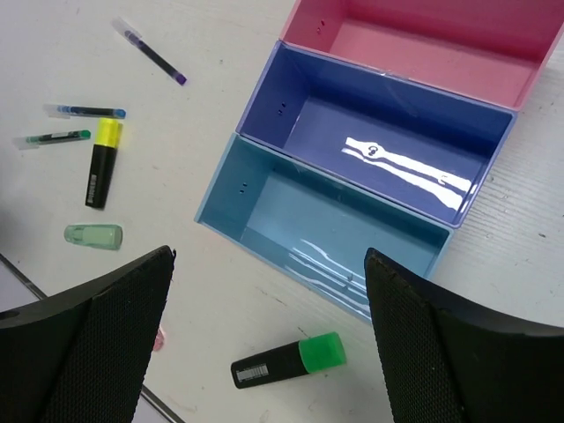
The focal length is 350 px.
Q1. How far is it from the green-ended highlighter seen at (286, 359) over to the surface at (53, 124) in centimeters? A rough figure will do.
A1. 43 cm

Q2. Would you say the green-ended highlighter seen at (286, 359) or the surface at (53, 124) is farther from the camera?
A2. the surface at (53, 124)

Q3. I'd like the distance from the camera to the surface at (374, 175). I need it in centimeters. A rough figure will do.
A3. 29 cm

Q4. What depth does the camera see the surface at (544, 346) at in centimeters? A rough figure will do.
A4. 5 cm

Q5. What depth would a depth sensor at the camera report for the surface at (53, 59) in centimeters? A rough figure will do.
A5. 47 cm

